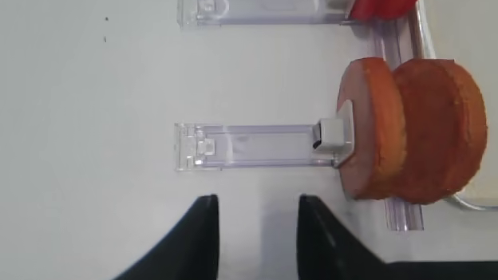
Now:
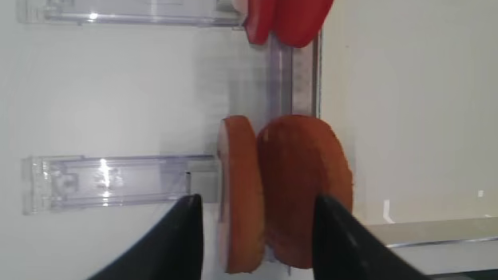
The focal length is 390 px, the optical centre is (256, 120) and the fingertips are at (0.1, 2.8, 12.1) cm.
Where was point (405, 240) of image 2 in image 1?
out of view
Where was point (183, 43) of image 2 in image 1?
[298, 37]
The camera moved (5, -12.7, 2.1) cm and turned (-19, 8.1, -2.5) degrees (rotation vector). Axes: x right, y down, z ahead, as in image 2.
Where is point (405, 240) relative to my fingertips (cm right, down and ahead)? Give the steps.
Same point in image 1: out of view, so can't triangulate
Depth ~ 31.2 cm
Right of the camera = (x - centre x) * depth / focal length = (405 - 256) * 31.2 / 390 = 11.9 cm
Down from the camera = (y - centre y) * depth / focal length = (240 - 120) * 31.2 / 390 = 9.6 cm
Offset = (right, down, depth) - fingertips = (11.9, 9.6, 31.2) - (0.1, 2.8, 12.1) = (11.8, 6.8, 19.1) cm
Would the fingertips close on that exact spot? no
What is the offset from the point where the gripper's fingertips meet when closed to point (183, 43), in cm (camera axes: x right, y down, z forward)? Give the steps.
Same point in image 1: (298, 37)
Lens distortion: small
Without the rotation = (298, 37) rotated by (19, -8.1, 2.5) degrees = (251, -112)
Parallax in y = -112 - 43 = -155 px
Pixels from centre = -112 - 120 = -232 px
Depth = (focal length * move down - pixels from centre * move ahead) / parallax = (390 * (-12.7) - (-232) * 2.1) / (-155) = (-4953 - (-487.2)) / (-155) = -4465.8 / (-155) = 28.8 cm
Right of the camera = (x - centre x) * depth / focal length = (183 - 256) * 28.8 / 390 = -5.4 cm
Down from the camera = (y - centre y) * depth / focal length = (43 - 120) * 28.8 / 390 = -5.7 cm
Offset = (right, down, depth) - fingertips = (-5.4, -5.7, 28.8) - (0.1, 2.8, 12.1) = (-5.5, -8.5, 16.7) cm
Would the fingertips close on that exact spot? no
